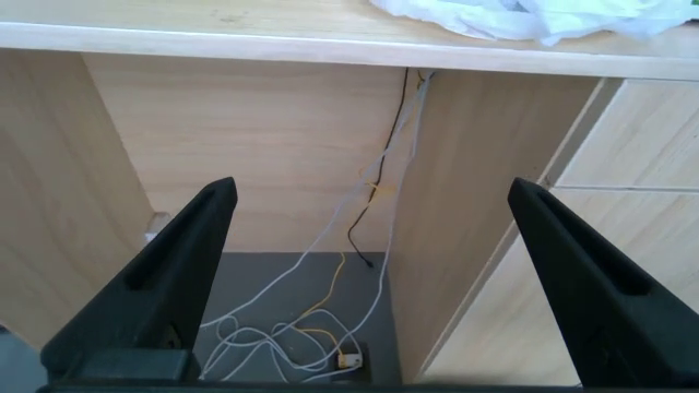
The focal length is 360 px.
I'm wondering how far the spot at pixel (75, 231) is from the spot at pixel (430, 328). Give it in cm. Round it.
77
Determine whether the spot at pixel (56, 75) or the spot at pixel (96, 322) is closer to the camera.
spot at pixel (96, 322)
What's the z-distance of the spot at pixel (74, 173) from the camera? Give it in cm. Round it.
70
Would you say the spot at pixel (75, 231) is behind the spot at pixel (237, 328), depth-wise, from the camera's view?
No
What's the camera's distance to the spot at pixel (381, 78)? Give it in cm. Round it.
78
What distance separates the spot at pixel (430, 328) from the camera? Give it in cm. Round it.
77
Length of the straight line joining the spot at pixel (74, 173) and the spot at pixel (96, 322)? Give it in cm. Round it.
81
